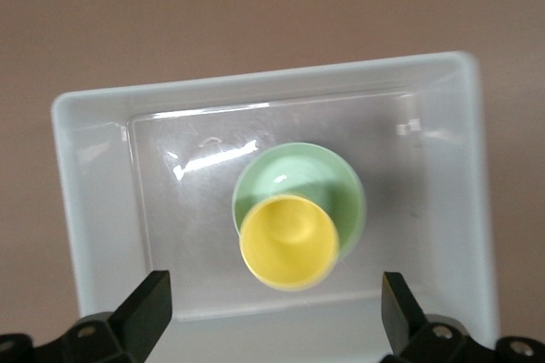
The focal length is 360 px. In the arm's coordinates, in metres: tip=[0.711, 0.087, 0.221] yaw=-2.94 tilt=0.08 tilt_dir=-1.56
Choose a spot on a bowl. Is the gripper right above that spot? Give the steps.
Bowl: at (297, 175)
Going straight down, the gripper lands at: (286, 222)
Offset right in the picture ≈ 0.012 m
Offset up in the picture ≈ 0.043 m
Picture right, in the arm's axes = (cos(yaw), sin(yaw)) = (cos(-2.94), sin(-2.94)) = (-0.980, -0.200)
Picture up, in the arm's axes = (-sin(yaw), cos(yaw)) = (0.200, -0.980)
Move = offset right × picture right + offset up × picture up = 0.012 × (-0.980, -0.200) + 0.043 × (0.200, -0.980) = (-0.003, -0.045) m
New position = tip + move = (0.711, 0.087) + (-0.003, -0.045) = (0.708, 0.042) m
Distance to move = √((-0.003)² + (-0.045)²) = 0.045 m
Lined up (within 0.02 m)? 0.045 ≥ 0.02, so no
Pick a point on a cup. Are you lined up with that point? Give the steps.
Cup: at (287, 241)
Going straight down, the gripper lands at: (286, 222)
Offset right in the picture ≈ 0.001 m
Offset up in the picture ≈ -0.017 m
Picture right, in the arm's axes = (cos(yaw), sin(yaw)) = (cos(-2.94), sin(-2.94)) = (-0.980, -0.200)
Picture up, in the arm's axes = (-sin(yaw), cos(yaw)) = (0.200, -0.980)
Move = offset right × picture right + offset up × picture up = 0.001 × (-0.980, -0.200) + (-0.017) × (0.200, -0.980) = (-0.004, 0.016) m
New position = tip + move = (0.711, 0.087) + (-0.004, 0.016) = (0.707, 0.103) m
Distance to move = √((-0.004)² + 0.016²) = 0.016 m
Lined up (within 0.02 m)? 0.016 < 0.02, so yes
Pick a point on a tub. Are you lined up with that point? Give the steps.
Tub: at (93, 210)
Going straight down, the gripper lands at: (286, 222)
Offset right in the picture ≈ -0.165 m
Offset up in the picture ≈ 0.021 m
Picture right, in the arm's axes = (cos(yaw), sin(yaw)) = (cos(-2.94), sin(-2.94)) = (-0.980, -0.200)
Picture up, in the arm's axes = (-sin(yaw), cos(yaw)) = (0.200, -0.980)
Move = offset right × picture right + offset up × picture up = -0.165 × (-0.980, -0.200) + 0.021 × (0.200, -0.980) = (0.166, 0.012) m
New position = tip + move = (0.711, 0.087) + (0.166, 0.012) = (0.877, 0.099) m
Distance to move = √(0.166² + 0.012²) = 0.166 m
Lined up (within 0.02 m)? 0.166 ≥ 0.02, so no
